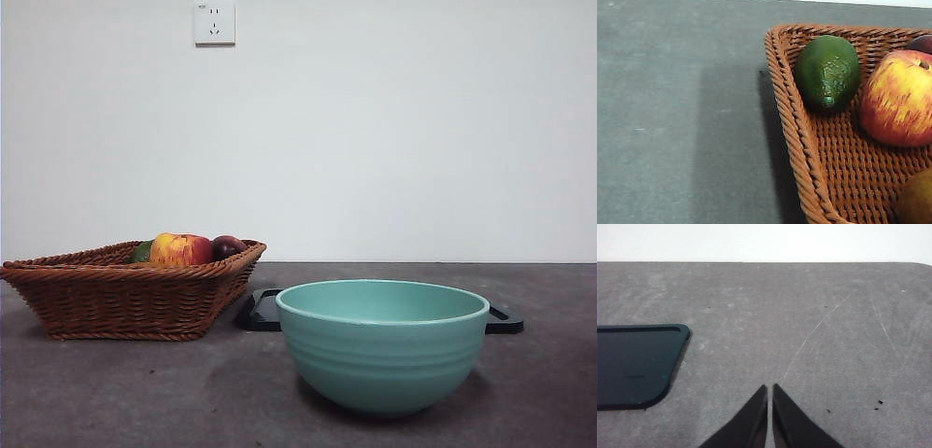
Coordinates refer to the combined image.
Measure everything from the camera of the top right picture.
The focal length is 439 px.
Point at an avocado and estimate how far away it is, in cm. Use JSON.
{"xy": [828, 73], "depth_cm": 35.8}
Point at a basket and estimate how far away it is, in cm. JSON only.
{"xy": [820, 184], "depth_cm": 22.8}
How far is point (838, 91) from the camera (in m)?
0.360
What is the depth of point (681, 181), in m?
0.317
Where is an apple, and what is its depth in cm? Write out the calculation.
Pixel: (912, 95)
Endpoints: (893, 146), (926, 53)
Apparent span = sqrt((926 - 893)**2 + (146 - 53)**2) = 99 px
True span ~ 7.5 cm
Distance from the camera = focal length * true span / apparent span = 439 * 7.5 / 99 = 33.3 cm
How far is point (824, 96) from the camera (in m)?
0.359
